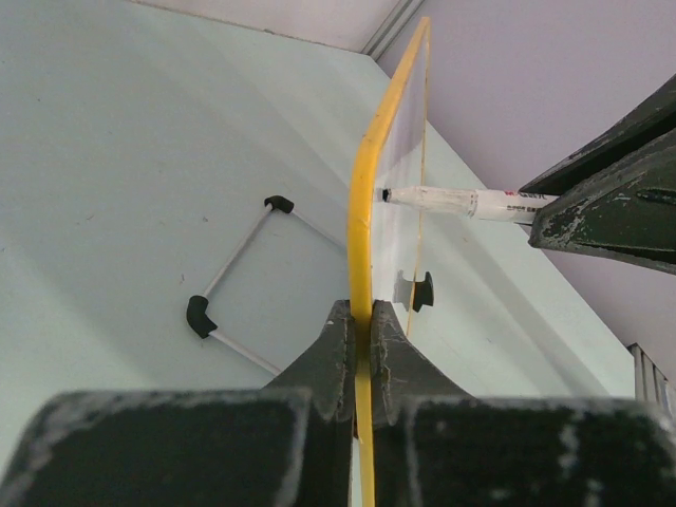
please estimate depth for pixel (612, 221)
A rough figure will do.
About 14 centimeters
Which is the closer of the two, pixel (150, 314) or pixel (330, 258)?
Pixel (150, 314)
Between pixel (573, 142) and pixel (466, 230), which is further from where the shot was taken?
Pixel (573, 142)
